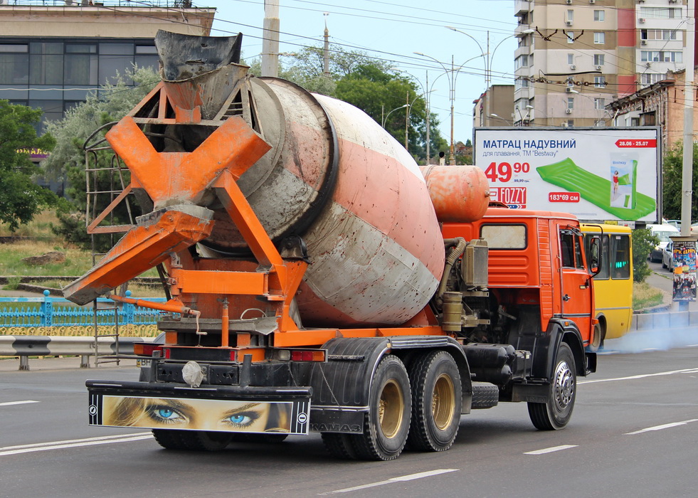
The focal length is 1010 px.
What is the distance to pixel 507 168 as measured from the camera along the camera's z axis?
36.5 meters

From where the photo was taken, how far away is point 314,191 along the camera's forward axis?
857 cm

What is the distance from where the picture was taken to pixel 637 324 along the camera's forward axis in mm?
29172

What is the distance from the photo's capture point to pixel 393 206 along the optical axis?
924 centimetres

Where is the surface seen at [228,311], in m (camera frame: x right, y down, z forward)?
(-0.99, 0.51, 8.29)

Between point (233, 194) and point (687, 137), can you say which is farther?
point (687, 137)

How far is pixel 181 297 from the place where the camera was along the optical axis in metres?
8.36

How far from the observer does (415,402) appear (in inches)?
367

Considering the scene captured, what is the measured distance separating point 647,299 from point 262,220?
107 ft

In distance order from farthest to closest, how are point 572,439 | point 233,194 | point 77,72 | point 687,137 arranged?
point 77,72 → point 687,137 → point 572,439 → point 233,194

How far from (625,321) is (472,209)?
1580cm

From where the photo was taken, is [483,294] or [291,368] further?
[483,294]

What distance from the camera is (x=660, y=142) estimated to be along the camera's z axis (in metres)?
36.4

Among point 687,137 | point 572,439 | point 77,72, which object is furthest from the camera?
point 77,72

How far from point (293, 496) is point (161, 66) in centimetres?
349

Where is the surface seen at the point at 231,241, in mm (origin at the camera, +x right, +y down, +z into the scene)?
(-1007, -64, 8672)

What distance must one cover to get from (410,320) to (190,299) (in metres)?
2.70

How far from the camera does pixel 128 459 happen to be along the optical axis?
885cm

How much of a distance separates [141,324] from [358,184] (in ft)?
44.7

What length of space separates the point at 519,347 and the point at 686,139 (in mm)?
25078

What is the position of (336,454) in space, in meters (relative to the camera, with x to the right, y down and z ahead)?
(-0.11, 1.80, 8.86)

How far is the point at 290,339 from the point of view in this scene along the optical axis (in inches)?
330

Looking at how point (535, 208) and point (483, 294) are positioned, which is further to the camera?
point (535, 208)
